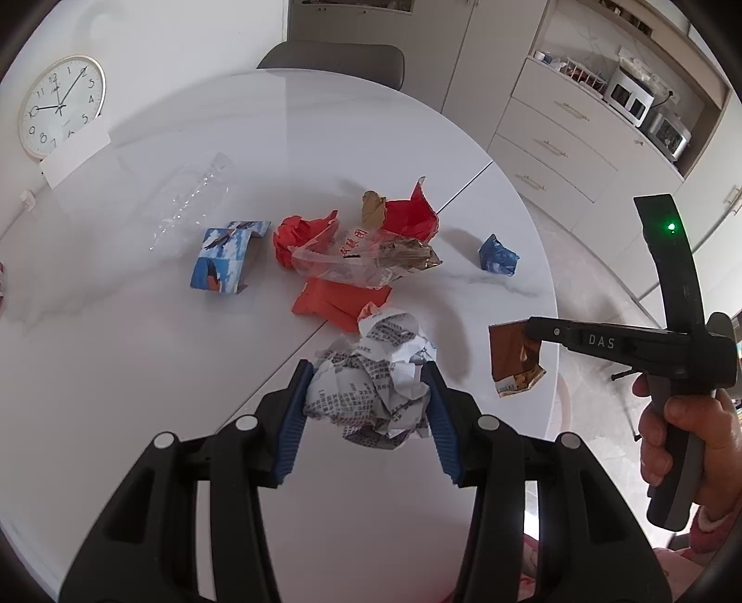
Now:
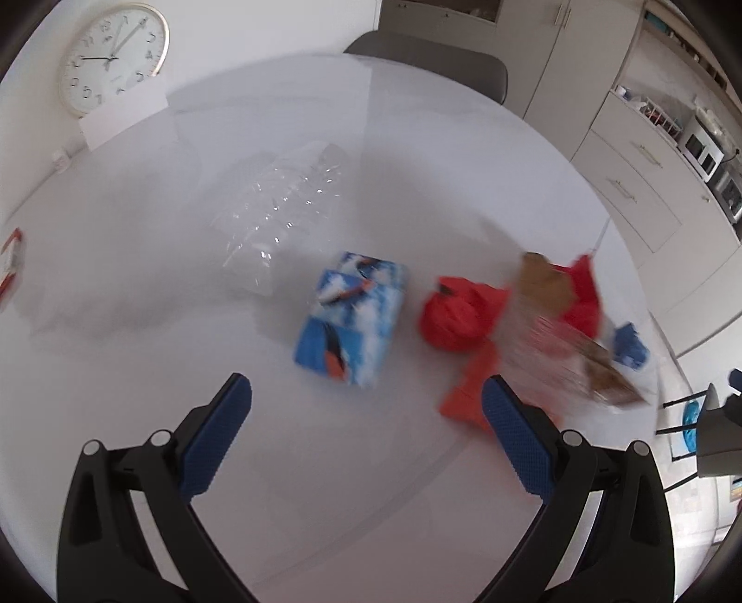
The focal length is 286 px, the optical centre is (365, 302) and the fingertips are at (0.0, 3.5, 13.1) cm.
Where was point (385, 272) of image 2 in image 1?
[253, 227]
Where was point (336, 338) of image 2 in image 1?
[213, 266]
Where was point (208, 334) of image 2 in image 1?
[146, 287]
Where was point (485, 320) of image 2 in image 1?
[306, 238]
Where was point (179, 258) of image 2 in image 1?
[127, 248]
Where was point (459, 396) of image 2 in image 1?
[303, 296]
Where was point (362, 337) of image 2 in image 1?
[228, 262]
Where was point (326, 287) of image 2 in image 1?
[207, 238]
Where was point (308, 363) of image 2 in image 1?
[198, 286]
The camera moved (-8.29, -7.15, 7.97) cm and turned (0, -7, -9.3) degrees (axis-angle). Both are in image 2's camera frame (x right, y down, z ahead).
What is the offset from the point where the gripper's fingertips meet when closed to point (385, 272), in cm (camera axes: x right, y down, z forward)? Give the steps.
In image 1: (253, 227)
Lens distortion: too large to triangulate
Depth by eye ≈ 21.2 cm
Right of the camera = (x - centre x) * depth / focal length = (385 - 365) * 21.2 / 286 = 1.5 cm
Down from the camera = (y - centre y) * depth / focal length = (272 - 302) * 21.2 / 286 = -2.2 cm
Offset = (right, down, depth) - fingertips = (1.5, -2.2, 21.2) - (0.0, 3.5, 13.1) = (1.5, -5.7, 8.1) cm
Between the fingers? no
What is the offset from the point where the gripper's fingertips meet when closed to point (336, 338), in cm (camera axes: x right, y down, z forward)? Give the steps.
In image 1: (213, 266)
Lens distortion: too large to triangulate
Depth by eye ≈ 16.1 cm
Right of the camera = (x - centre x) * depth / focal length = (336 - 365) * 16.1 / 286 = -1.6 cm
Down from the camera = (y - centre y) * depth / focal length = (338 - 302) * 16.1 / 286 = 2.0 cm
Offset = (right, down, depth) - fingertips = (-1.6, 2.0, 16.1) - (0.0, 3.5, 13.1) = (-1.6, -1.5, 3.0) cm
Between the fingers? no
